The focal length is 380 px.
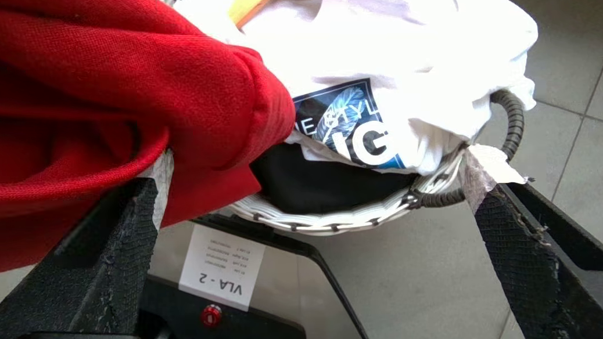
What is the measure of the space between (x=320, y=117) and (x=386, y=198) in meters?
0.129

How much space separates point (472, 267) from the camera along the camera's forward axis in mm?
753

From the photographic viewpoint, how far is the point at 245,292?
1.701ft

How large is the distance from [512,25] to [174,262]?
49.4 centimetres

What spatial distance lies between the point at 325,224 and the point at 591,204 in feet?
2.036

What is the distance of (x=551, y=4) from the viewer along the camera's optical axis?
2.408 feet

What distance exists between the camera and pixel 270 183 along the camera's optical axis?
0.445 m

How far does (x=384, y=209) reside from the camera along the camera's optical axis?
0.426 m

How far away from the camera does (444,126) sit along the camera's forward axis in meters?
0.369

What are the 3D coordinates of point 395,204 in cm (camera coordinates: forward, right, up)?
(41.6, 10.3, -3.8)

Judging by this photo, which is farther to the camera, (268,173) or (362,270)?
(362,270)

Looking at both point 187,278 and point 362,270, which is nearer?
point 187,278

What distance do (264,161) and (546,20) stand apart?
25.79 inches

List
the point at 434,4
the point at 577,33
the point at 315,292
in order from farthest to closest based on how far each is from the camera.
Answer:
the point at 577,33
the point at 315,292
the point at 434,4

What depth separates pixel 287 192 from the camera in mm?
443

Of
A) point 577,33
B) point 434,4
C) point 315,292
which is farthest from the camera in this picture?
point 577,33

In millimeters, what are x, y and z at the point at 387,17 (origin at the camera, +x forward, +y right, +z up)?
(401, 91, 161)

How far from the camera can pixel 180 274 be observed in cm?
52.3

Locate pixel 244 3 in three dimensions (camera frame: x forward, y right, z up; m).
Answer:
(0.412, -0.063, 0.184)

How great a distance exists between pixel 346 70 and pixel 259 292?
31.8cm

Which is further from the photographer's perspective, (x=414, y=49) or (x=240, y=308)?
(x=240, y=308)

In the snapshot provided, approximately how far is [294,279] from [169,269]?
0.177 metres

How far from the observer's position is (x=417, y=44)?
0.390m
